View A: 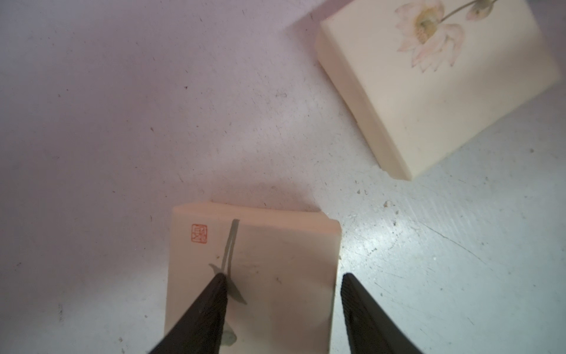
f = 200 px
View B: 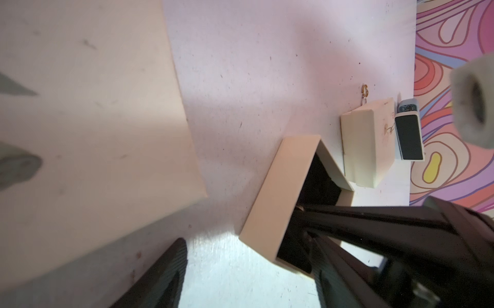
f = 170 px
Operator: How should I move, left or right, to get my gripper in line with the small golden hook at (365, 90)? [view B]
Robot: right
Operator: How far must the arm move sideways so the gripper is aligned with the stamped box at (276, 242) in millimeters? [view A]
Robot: left 4 mm
